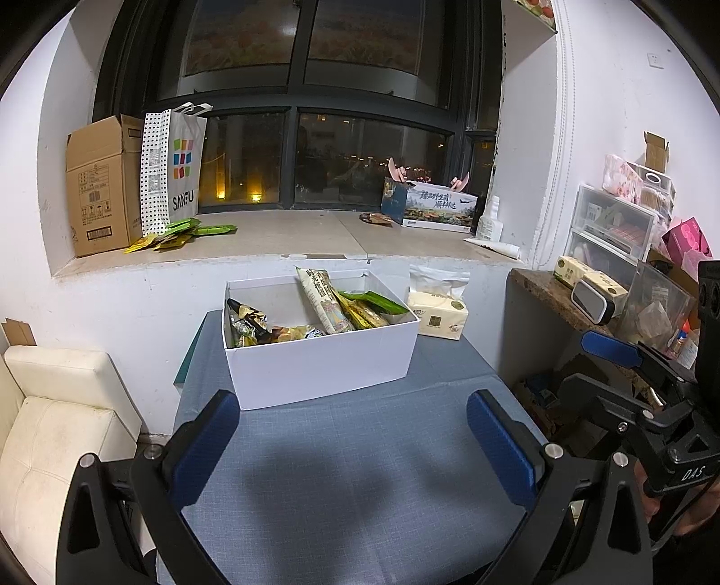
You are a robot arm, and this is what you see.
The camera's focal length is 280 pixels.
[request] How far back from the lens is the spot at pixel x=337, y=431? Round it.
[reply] 37 cm
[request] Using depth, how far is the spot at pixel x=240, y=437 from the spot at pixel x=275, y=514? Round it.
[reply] 12 cm
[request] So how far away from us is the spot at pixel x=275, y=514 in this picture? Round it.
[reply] 25 cm
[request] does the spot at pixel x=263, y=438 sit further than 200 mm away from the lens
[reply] yes
